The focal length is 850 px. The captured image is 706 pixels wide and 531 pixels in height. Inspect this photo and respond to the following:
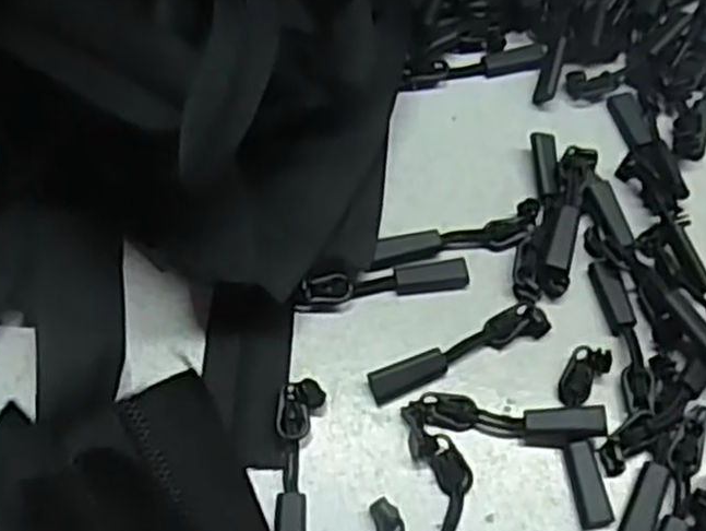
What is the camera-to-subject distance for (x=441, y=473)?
24.2 centimetres

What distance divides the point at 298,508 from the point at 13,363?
0.324 feet

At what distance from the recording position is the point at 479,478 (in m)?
0.244

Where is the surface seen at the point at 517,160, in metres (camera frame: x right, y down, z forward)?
(0.058, -0.037, 0.297)

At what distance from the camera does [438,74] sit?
0.313 m

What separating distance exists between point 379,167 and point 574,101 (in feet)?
0.268

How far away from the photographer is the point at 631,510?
236 mm

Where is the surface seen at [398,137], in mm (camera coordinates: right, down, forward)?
(16, -45, 302)

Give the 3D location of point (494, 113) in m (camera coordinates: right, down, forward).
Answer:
(0.051, -0.055, 0.309)

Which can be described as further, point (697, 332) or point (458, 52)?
point (458, 52)

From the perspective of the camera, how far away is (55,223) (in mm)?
277

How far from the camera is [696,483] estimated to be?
0.239 m

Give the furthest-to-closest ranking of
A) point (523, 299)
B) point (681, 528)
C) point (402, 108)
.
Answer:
point (402, 108) → point (523, 299) → point (681, 528)

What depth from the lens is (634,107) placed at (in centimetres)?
30.5

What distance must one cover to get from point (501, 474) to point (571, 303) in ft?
0.202

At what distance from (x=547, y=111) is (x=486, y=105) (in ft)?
0.073

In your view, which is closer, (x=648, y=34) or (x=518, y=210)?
(x=518, y=210)

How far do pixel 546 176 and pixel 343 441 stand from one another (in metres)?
0.114

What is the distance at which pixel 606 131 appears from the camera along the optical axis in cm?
30.2

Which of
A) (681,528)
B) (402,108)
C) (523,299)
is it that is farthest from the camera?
(402,108)

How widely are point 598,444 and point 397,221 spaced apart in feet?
0.311

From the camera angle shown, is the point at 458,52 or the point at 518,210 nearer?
the point at 518,210

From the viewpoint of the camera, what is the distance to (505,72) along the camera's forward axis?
1.041 feet
